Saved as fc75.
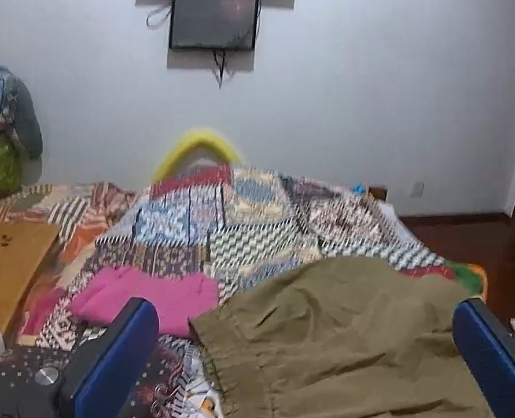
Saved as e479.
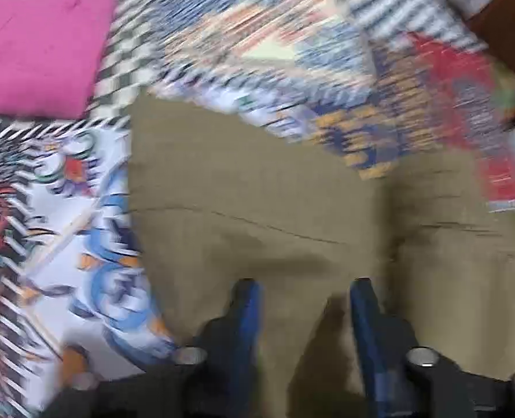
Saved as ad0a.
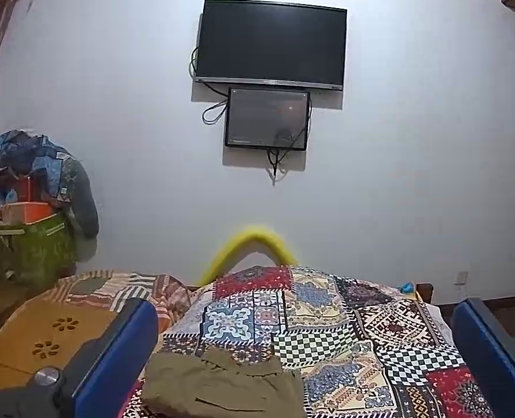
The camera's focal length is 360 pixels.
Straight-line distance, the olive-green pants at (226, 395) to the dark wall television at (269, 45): 4.9 feet.
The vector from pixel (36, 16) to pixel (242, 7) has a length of 4.1 feet.
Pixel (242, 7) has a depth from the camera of 5.0 feet.
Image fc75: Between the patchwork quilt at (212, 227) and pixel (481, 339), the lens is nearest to pixel (481, 339).
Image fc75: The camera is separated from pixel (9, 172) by 4.6 feet.
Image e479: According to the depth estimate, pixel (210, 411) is 0.2 feet from the camera.
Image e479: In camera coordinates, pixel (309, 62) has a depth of 0.8 feet.
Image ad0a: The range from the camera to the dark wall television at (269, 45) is 5.1 feet.
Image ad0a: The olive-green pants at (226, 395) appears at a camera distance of 1.8 feet.
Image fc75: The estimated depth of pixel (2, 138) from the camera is 4.4 feet.
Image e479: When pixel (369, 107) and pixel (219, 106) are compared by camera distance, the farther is pixel (369, 107).
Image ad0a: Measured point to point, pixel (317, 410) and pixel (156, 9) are 6.0 feet apart.
